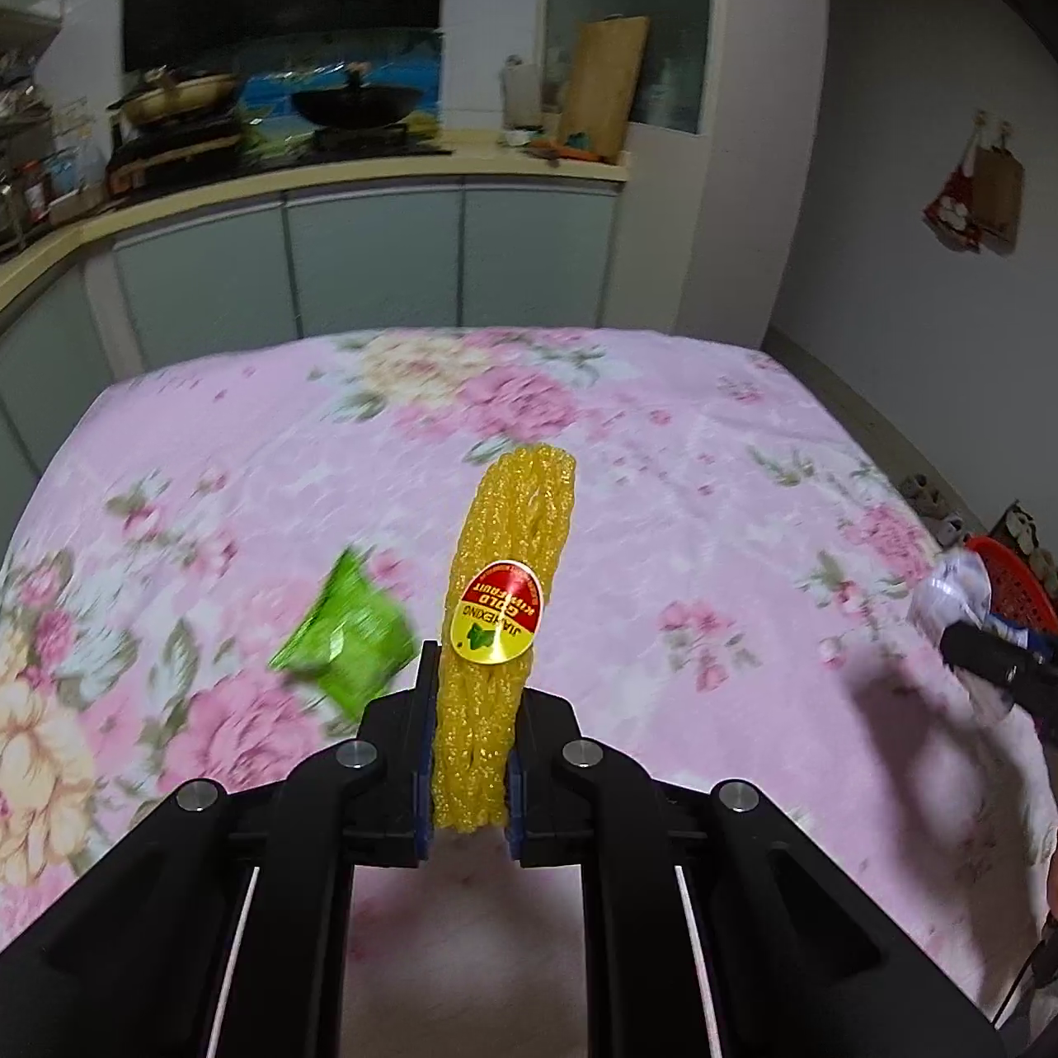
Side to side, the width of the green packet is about 1.7 in.
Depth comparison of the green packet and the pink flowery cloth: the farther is the pink flowery cloth.
